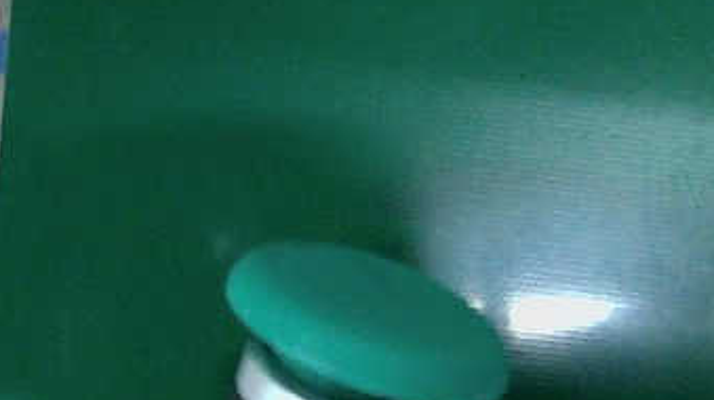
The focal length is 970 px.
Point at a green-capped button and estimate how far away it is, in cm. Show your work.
Pixel: (354, 323)
Opposite edges: (228, 298), (505, 354)
Apparent size = sqrt((505 - 228)^2 + (354 - 298)^2) = 283 px
Actual size: about 4.3 cm
Depth = focal length * actual size / apparent size = 970 * 4.3 / 283 = 14.7 cm
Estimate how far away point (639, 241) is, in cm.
16.4
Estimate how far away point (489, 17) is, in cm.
15.9
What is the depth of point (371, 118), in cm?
16.1
